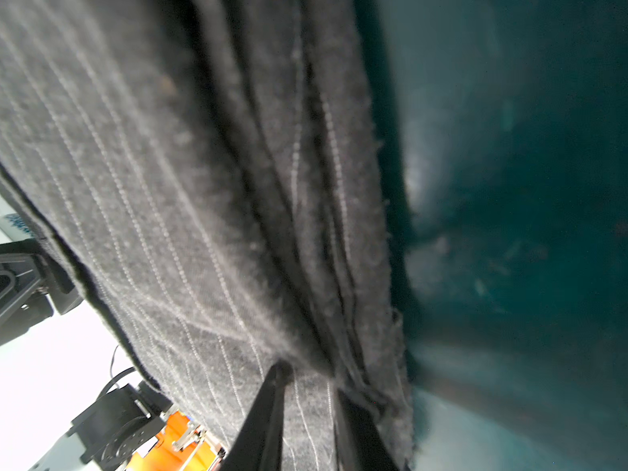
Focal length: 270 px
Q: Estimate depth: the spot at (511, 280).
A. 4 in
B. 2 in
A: B
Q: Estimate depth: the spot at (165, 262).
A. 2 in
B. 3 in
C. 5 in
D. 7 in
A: B
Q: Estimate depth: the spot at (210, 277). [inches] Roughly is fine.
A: 3 in
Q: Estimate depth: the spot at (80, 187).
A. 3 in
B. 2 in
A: A
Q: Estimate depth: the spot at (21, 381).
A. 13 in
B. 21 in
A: B
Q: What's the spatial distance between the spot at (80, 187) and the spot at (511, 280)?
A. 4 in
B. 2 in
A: A
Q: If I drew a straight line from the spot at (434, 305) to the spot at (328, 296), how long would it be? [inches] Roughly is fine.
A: 1 in
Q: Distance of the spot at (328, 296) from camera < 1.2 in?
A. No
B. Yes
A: A
